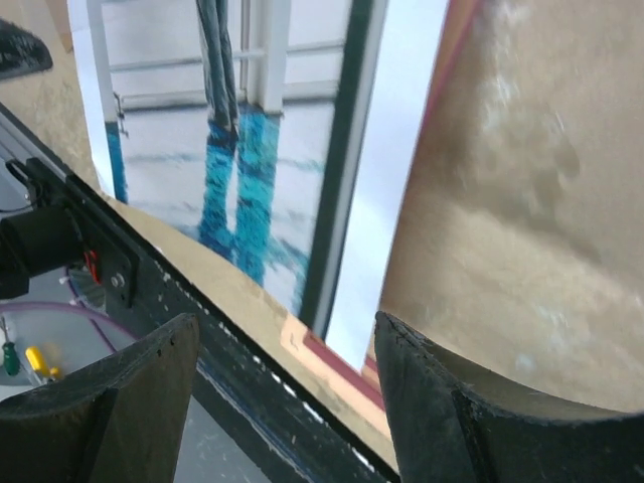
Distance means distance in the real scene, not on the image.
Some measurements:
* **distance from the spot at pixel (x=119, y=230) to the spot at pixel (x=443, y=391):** 37.0 cm
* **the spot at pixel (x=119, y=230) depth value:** 38.7 cm
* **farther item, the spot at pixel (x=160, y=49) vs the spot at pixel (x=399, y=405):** The spot at pixel (x=160, y=49)
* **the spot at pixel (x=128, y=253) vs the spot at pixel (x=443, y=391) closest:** The spot at pixel (x=443, y=391)
